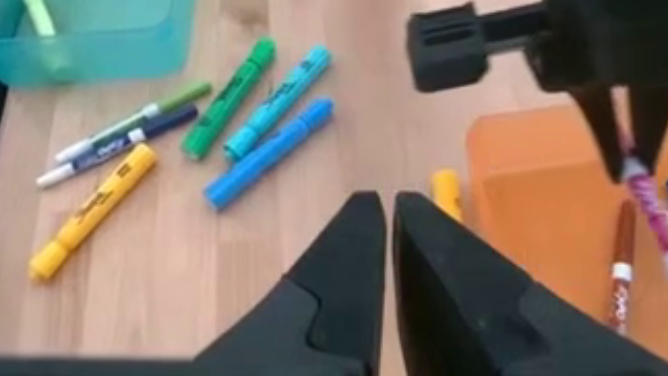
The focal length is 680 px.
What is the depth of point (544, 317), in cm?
6.6
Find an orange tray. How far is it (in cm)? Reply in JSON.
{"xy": [544, 193], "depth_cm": 47.8}
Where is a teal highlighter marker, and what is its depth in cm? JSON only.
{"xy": [307, 73], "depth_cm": 54.5}
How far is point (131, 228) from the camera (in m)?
0.500
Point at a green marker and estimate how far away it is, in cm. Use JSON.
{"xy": [218, 114], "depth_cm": 53.2}
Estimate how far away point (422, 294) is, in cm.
8.6
